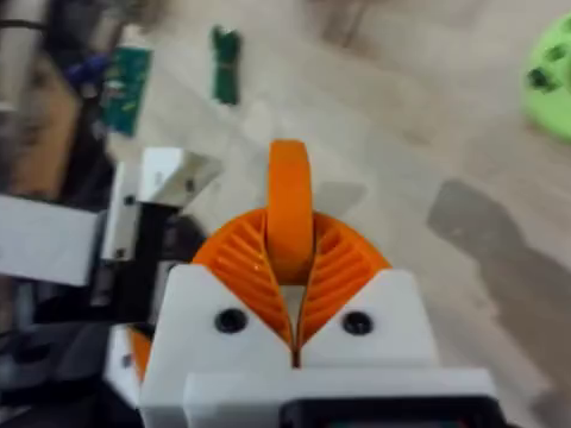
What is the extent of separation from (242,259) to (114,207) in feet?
0.60

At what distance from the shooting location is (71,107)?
1485 millimetres

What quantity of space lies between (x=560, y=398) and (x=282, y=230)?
0.700ft

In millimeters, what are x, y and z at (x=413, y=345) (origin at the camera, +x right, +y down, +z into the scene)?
(39, 40, 133)

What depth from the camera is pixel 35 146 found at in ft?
6.03

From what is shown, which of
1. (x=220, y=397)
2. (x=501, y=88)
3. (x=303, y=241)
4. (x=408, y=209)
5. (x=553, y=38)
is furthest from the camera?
(x=408, y=209)

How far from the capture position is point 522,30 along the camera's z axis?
0.31 meters

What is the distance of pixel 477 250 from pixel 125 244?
25.5 cm

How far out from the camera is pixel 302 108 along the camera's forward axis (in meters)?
0.46

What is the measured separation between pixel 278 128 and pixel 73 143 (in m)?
1.21

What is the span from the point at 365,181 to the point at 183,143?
0.34 m

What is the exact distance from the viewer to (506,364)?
28.9 centimetres

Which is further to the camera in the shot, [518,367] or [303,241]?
[518,367]

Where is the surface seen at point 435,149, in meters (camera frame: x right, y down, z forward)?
(0.119, -0.052, 0.345)

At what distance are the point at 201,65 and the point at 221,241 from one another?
51.4 centimetres

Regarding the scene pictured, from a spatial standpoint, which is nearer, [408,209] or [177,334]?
[177,334]

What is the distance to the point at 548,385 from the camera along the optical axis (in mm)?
269

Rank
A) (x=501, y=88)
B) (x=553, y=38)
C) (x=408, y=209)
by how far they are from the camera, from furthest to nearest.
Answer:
(x=408, y=209) → (x=501, y=88) → (x=553, y=38)

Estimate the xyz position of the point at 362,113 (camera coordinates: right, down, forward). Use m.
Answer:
(0.071, -0.093, 0.403)

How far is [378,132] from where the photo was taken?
38.7 centimetres

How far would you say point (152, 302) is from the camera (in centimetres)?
34.2

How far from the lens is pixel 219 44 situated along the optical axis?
1.835 feet

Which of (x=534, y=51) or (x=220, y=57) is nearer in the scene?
(x=534, y=51)
